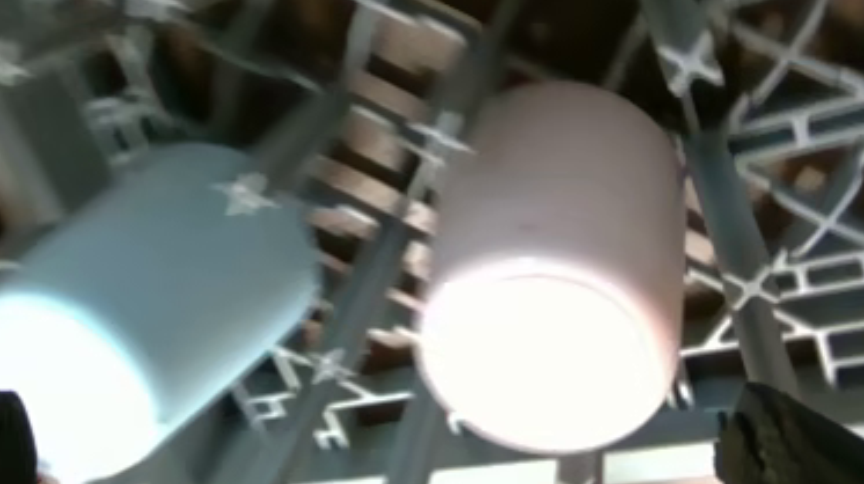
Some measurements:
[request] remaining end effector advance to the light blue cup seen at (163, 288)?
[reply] Approximately 8.9 cm
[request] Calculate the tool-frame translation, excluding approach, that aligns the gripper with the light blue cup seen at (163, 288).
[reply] 5.1 cm to the left, 3.3 cm down
